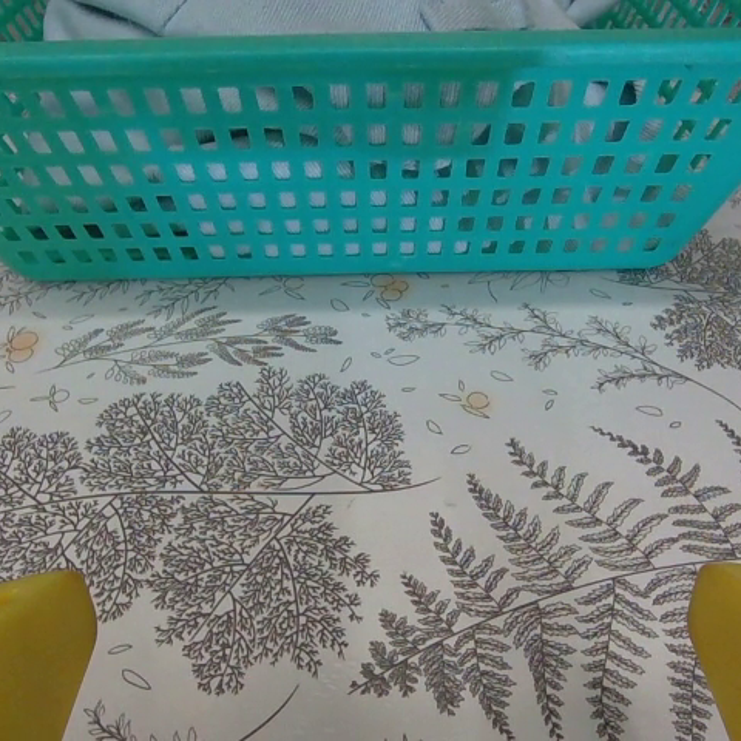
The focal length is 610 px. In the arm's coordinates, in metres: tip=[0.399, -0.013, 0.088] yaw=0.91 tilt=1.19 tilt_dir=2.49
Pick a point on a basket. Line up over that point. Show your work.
Basket: pixel (165, 158)
Going straight down, the gripper lands at: (395, 719)
Error right in the picture ~ -0.068 m
Error up in the picture ~ 0.140 m
Picture right, in the arm's axes = (cos(yaw), sin(yaw)) = (cos(0.91), sin(0.91)) = (0.614, 0.790)
Picture up, in the arm's axes = (-sin(yaw), cos(yaw)) = (-0.790, 0.614)
Move = error right * picture right + error up * picture up = -0.068 * (0.614, 0.790) + 0.140 * (-0.790, 0.614) = (-0.152, 0.032) m
Goal = tip + move = (0.399, -0.013) + (-0.152, 0.032) = (0.247, 0.019) m
Distance to move = sqrt((-0.152)**2 + 0.032**2) = 0.155 m
Lined up before moving (within 0.02 m)? 0.155 >= 0.02, so no
